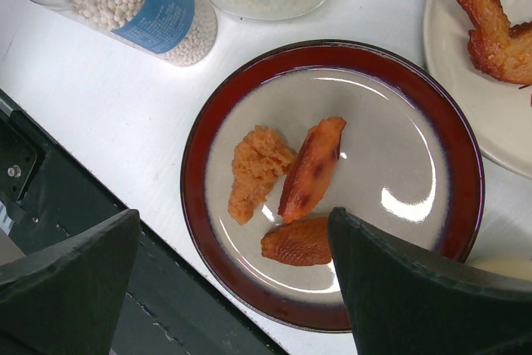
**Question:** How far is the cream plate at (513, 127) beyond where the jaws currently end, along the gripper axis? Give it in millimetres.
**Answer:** About 67 millimetres

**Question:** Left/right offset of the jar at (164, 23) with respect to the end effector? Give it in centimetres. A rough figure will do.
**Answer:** 4 centimetres left

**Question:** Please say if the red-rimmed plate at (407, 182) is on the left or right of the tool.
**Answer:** Right

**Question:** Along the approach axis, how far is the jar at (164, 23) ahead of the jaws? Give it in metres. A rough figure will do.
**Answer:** About 0.12 metres

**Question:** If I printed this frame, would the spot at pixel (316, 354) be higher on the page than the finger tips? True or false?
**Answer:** False

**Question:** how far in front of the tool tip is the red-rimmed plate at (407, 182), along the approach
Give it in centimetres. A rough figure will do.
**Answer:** About 5 centimetres

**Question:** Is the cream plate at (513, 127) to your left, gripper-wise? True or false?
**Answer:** False

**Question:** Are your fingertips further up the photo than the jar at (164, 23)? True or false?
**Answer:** False

